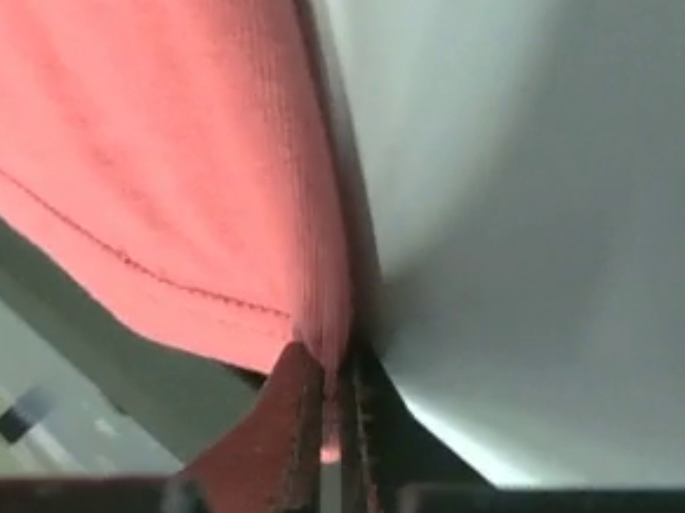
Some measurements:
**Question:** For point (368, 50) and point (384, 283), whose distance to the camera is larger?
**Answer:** point (384, 283)

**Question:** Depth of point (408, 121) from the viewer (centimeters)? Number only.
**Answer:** 10.2

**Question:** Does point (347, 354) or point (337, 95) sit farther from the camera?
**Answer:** point (347, 354)

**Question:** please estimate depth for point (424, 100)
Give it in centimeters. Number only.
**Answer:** 9.9

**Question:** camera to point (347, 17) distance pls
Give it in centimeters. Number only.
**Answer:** 9.7

